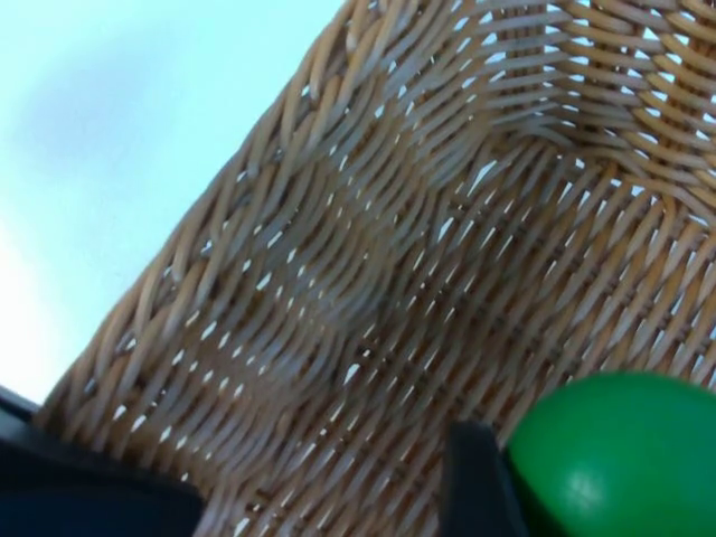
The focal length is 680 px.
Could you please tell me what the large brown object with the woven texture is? It is a wicker basket.
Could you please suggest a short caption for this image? Green object above a wicker basket
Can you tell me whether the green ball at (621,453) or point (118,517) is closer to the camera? green ball at (621,453)
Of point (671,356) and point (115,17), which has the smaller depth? point (671,356)
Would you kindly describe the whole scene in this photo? The camera looks down into a brown woven basket resting on a pale surface. A smooth, rounded green object is partly visible at the lower right, and blurry dark parts, probably the gripper's fingers, appear along the bottom edge.
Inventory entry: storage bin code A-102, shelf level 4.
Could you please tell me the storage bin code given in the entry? A-102
